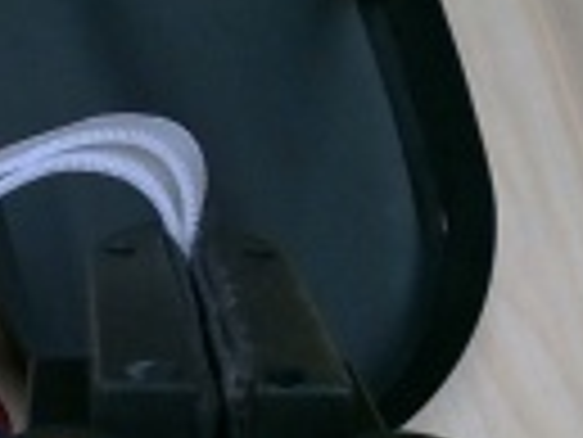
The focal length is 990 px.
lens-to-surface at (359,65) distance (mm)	340
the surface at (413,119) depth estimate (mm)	340
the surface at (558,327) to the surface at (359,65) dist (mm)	111
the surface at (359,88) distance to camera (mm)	339
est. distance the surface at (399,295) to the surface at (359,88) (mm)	70
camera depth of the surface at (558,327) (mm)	356
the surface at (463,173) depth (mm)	327
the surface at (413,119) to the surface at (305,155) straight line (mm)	39
